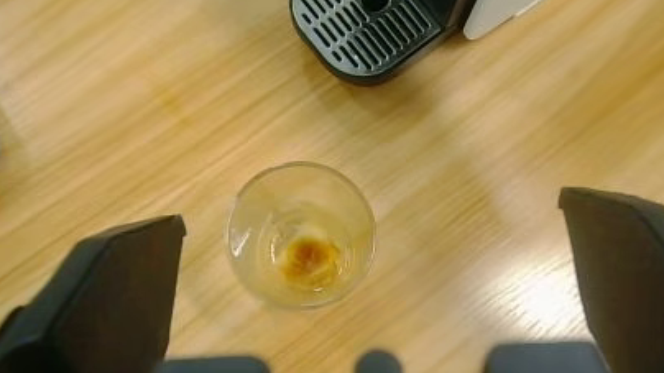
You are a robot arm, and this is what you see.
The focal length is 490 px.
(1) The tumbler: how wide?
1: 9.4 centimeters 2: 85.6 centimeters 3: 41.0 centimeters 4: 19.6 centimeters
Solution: 1
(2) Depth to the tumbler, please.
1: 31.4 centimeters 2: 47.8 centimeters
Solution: 1
